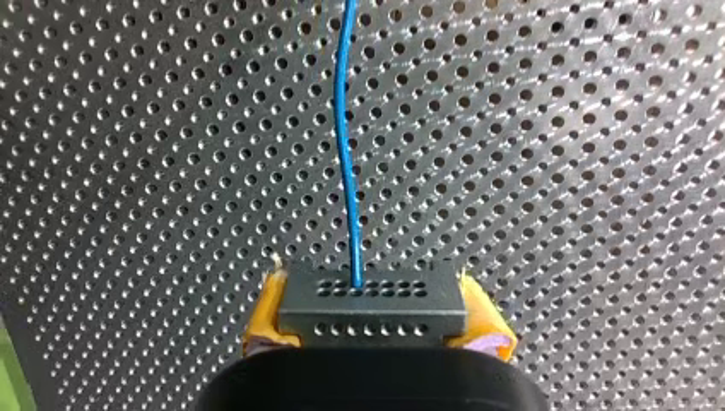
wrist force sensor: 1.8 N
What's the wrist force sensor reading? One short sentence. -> The wrist force sensor reads 1.8 N.
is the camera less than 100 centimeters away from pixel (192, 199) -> Yep.
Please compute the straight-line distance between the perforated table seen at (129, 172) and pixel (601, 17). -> About 34.5 centimeters apart.
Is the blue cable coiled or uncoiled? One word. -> Uncoiled
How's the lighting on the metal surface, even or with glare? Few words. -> Bright, with glare on the right
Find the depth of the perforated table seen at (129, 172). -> The perforated table seen at (129, 172) sits about 39.4 centimeters away.
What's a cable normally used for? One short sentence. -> A cable normally carries electrical power or signals.
